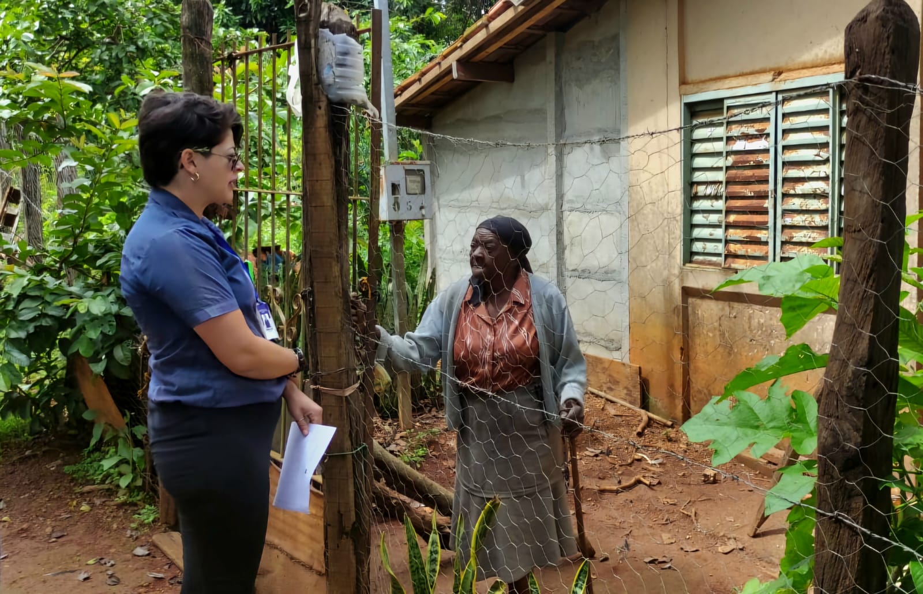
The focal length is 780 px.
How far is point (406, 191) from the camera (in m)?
4.29
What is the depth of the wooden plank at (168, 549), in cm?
427.7
